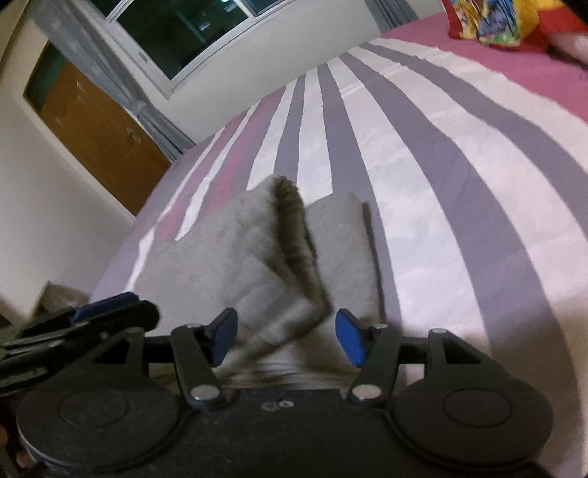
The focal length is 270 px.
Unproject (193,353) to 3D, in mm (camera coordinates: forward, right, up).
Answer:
(74, -29, -31)

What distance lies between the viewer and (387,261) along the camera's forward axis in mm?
205

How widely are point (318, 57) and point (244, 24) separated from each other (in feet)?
1.922

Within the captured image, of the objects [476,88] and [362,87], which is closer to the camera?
[476,88]

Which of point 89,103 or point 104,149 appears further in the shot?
point 104,149

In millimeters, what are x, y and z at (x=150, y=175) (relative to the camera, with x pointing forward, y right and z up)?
(2210, -1313, 693)

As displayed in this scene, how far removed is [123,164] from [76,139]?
63.5 cm

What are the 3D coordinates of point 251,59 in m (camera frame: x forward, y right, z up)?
(1.566, -0.285, 1.347)

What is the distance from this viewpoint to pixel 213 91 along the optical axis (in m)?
1.727

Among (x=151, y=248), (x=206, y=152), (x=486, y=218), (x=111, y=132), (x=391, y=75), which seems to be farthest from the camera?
(x=111, y=132)

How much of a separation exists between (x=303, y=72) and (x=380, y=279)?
6.298 ft

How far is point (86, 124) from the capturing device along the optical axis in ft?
5.800

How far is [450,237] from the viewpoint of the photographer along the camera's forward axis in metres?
0.181

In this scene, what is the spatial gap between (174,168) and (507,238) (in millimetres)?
1375

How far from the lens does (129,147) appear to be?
6.497ft

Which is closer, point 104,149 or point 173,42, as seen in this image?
point 173,42

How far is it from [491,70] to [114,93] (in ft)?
7.383

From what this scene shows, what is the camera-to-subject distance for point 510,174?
0.567 ft

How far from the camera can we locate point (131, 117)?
1.771 metres

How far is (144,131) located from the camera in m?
1.873

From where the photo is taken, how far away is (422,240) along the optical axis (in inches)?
7.74

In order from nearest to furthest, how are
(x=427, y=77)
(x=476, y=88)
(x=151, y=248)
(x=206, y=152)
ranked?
1. (x=476, y=88)
2. (x=427, y=77)
3. (x=151, y=248)
4. (x=206, y=152)

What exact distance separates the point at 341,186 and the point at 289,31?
1808 mm
